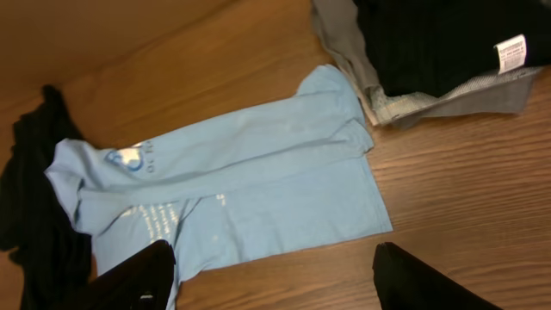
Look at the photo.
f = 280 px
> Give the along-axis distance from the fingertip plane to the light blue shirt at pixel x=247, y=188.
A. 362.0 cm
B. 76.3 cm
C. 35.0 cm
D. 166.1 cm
C.
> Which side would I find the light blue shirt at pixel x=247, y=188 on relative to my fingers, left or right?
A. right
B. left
B.
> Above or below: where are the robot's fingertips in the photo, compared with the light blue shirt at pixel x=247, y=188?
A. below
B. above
A.
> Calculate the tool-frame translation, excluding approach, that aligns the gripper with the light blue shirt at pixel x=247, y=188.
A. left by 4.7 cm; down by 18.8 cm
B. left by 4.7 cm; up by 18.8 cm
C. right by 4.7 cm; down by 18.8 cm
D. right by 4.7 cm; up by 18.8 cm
A.
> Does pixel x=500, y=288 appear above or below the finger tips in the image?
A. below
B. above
A.
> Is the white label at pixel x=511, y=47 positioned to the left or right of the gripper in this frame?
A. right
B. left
A.
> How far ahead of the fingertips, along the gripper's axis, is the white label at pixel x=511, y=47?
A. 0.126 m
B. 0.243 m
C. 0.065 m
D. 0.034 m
B.
